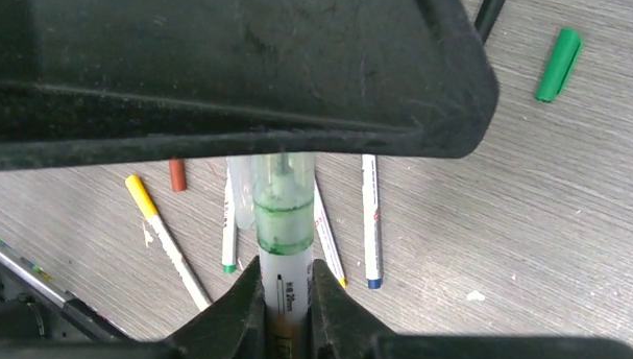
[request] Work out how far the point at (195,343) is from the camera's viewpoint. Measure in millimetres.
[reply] Looks like 74 millimetres.
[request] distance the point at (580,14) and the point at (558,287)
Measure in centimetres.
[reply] My estimate is 17 centimetres.
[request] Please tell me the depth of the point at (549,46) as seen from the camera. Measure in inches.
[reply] Its depth is about 11 inches.
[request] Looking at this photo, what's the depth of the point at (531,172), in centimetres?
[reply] It's about 29 centimetres away.
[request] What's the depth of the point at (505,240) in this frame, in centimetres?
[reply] I'd say 30 centimetres.
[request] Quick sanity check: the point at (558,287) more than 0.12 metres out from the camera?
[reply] Yes.
